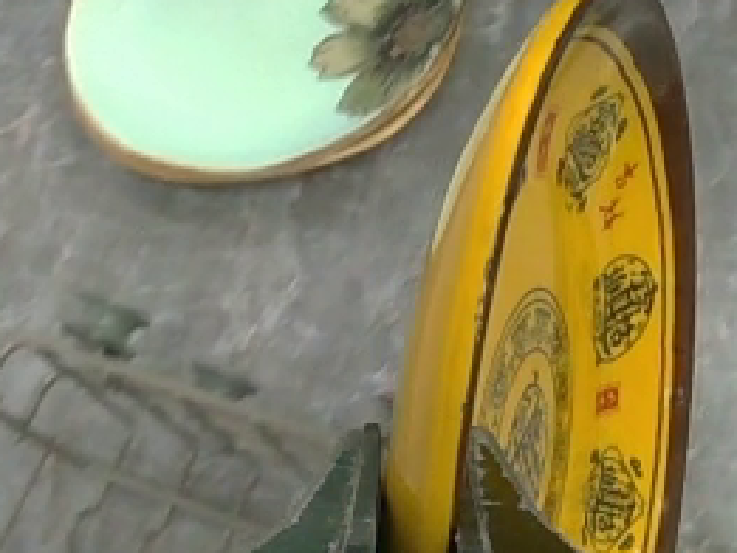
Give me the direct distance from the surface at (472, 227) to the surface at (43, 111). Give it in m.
0.492 m.
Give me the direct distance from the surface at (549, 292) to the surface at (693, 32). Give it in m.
0.361 m.
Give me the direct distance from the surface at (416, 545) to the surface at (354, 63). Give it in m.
0.426 m.
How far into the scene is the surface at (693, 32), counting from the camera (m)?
0.514 m.
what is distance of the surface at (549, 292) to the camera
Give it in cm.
19.5 cm.
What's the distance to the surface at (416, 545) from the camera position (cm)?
11.2 cm.
